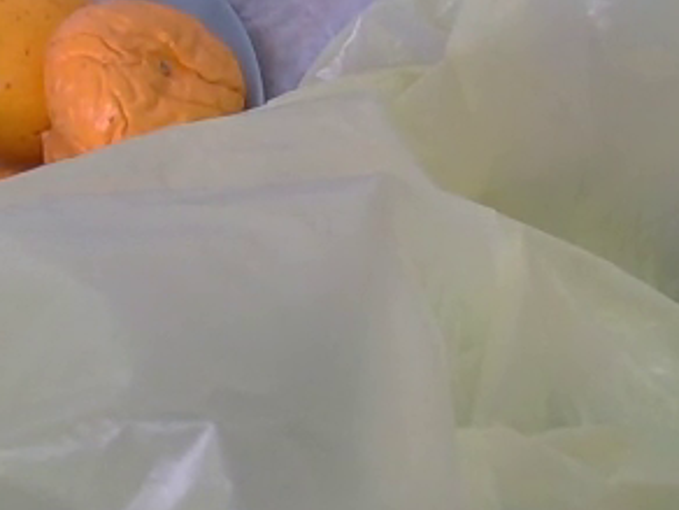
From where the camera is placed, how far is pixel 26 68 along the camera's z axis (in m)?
0.346

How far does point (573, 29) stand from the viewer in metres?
0.193

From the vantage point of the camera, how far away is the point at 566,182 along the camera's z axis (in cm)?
19.9

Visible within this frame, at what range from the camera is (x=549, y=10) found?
19.4 cm

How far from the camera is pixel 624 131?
0.634ft

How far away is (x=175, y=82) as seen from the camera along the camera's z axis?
0.315m

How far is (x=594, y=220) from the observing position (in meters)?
0.200

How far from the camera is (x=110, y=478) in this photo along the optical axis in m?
0.112
